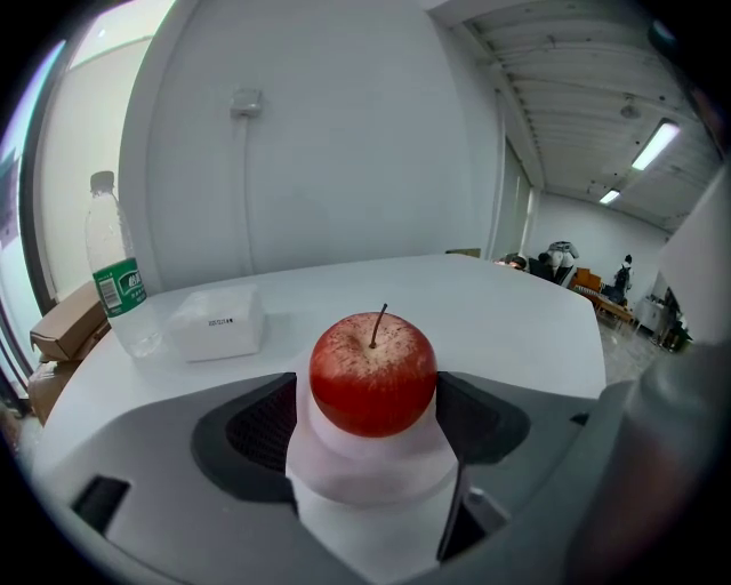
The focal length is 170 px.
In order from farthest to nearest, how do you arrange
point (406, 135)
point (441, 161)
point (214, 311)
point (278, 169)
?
1. point (441, 161)
2. point (406, 135)
3. point (278, 169)
4. point (214, 311)

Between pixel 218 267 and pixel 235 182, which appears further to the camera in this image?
pixel 218 267

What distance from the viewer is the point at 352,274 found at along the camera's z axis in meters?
0.42

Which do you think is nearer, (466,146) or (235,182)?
(235,182)

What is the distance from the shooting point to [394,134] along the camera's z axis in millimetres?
543

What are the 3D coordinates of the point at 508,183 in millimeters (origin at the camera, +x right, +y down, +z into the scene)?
(2089, -1591, 1872)

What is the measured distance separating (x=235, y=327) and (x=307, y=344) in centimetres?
8.1

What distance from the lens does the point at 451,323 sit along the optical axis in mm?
236

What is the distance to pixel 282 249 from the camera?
0.49 metres

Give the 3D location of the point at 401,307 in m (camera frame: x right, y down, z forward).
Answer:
(0.056, 0.028, 0.278)

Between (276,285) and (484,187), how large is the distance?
1.61m

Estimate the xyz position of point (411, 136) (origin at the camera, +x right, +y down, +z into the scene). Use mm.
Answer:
(192, -670, 587)

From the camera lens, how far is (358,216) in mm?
600

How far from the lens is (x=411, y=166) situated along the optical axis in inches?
25.52

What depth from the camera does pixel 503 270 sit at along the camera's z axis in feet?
1.75

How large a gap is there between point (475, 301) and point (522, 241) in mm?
5234

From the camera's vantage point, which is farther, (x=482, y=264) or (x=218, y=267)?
(x=482, y=264)

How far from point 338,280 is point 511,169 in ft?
10.63

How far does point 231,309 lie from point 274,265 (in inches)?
15.46

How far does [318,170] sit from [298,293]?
0.41m

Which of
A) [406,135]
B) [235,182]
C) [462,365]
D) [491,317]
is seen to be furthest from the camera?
[406,135]

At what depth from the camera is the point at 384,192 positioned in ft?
2.04

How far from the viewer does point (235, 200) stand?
1.207 ft
